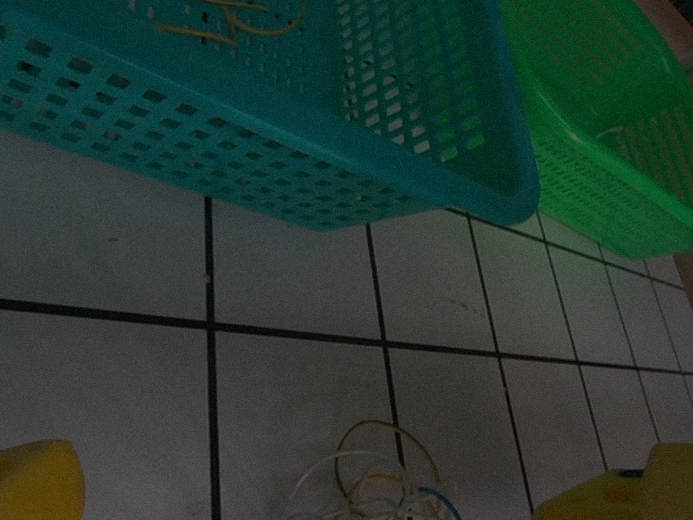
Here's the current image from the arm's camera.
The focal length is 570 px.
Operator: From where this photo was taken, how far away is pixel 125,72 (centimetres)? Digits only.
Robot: 13.2
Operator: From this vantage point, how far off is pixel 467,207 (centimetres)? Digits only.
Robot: 20.6
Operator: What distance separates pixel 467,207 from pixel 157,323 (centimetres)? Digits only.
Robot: 12.7
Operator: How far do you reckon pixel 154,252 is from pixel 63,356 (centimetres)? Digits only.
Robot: 5.6
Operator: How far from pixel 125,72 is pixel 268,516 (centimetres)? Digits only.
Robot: 17.1
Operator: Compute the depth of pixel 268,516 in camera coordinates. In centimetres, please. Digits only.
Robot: 22.2
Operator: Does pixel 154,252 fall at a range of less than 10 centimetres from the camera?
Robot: nope
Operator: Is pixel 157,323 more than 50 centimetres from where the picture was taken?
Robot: nope
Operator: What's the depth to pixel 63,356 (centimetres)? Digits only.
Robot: 19.6
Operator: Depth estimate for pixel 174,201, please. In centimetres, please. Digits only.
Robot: 24.8
